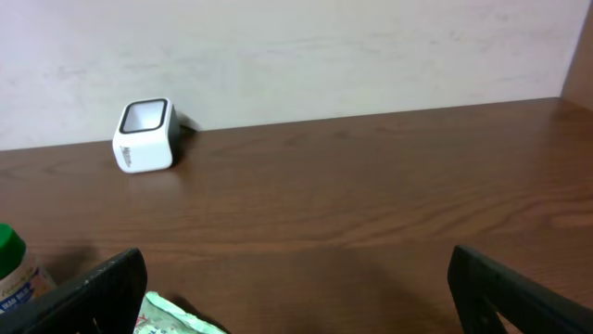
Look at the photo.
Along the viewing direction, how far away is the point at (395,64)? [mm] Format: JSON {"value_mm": 560}
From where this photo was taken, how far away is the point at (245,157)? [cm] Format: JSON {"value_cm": 50.6}
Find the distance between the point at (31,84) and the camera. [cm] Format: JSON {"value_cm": 55.5}
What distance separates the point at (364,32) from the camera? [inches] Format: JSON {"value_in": 20.9}
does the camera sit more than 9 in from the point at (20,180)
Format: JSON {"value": true}
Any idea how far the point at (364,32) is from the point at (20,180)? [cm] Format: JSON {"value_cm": 65.0}
